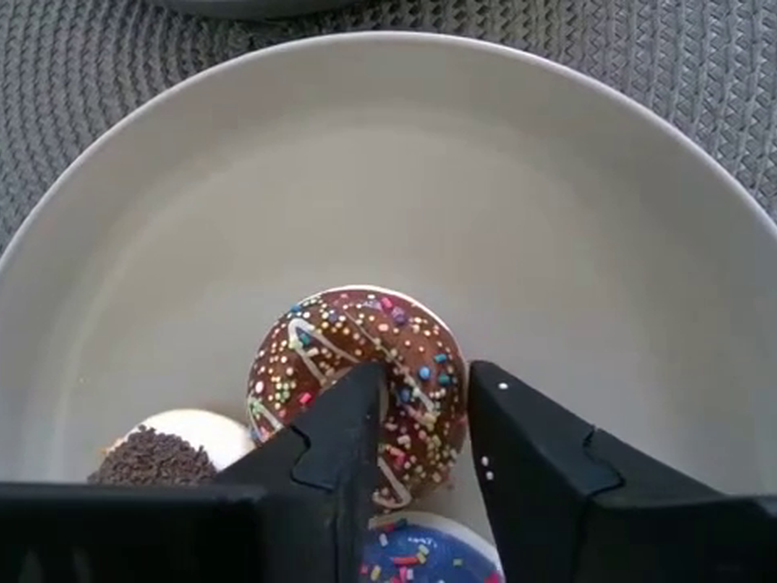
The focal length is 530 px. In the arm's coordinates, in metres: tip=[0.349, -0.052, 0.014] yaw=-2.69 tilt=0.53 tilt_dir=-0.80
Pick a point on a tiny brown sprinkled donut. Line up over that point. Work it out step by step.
Tiny brown sprinkled donut: pixel (355, 324)
Spot straight below the gripper: (420, 387)
Offset right in the image ≈ -0.013 m
Offset up in the image ≈ 0.013 m
Image right, in the arm's axes = (cos(yaw), sin(yaw)) = (cos(-2.69), sin(-2.69)) = (-0.900, -0.436)
Image up, in the arm's axes = (-sin(yaw), cos(yaw)) = (0.436, -0.900)
Move = offset right × image right + offset up × image up = -0.013 × (-0.900, -0.436) + 0.013 × (0.436, -0.900) = (0.017, -0.006) m
New position = tip + move = (0.349, -0.052) + (0.017, -0.006) = (0.366, -0.058) m
Length of the move = √(0.017² + (-0.006)²) = 0.018 m
Lined up before the move (within 0.02 m)? 0.018 < 0.02, so yes
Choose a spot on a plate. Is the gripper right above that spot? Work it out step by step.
Plate: pixel (411, 162)
Spot straight below the gripper: (420, 387)
Offset right in the image ≈ -0.003 m
Offset up in the image ≈ 0.055 m
Image right, in the arm's axes = (cos(yaw), sin(yaw)) = (cos(-2.69), sin(-2.69)) = (-0.900, -0.436)
Image up, in the arm's axes = (-sin(yaw), cos(yaw)) = (0.436, -0.900)
Move = offset right × image right + offset up × image up = -0.003 × (-0.900, -0.436) + 0.055 × (0.436, -0.900) = (0.027, -0.048) m
New position = tip + move = (0.349, -0.052) + (0.027, -0.048) = (0.376, -0.100) m
Length of the move = √(0.027² + (-0.048)²) = 0.055 m
Lined up (within 0.02 m)? 0.055 ≥ 0.02, so no
